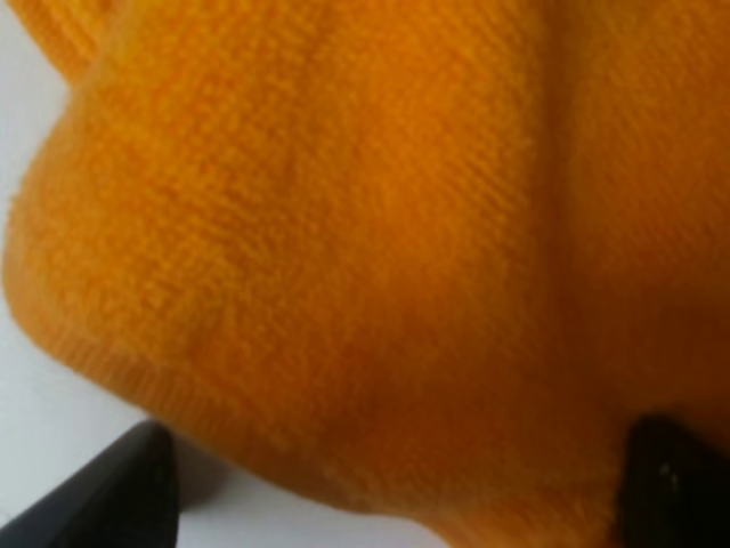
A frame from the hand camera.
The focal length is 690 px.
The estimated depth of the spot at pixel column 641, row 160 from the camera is 10.2 cm.
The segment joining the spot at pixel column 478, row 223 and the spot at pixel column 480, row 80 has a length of 2.0 cm.
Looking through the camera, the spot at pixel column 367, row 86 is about 10.2 cm away.
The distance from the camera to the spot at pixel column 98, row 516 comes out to 8.5 cm.
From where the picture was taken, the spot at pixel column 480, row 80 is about 9.9 cm away.
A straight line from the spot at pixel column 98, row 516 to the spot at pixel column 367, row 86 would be 6.8 cm long.
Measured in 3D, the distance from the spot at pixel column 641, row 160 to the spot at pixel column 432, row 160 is 3.1 cm.
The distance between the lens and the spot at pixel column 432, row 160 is 10.1 cm.
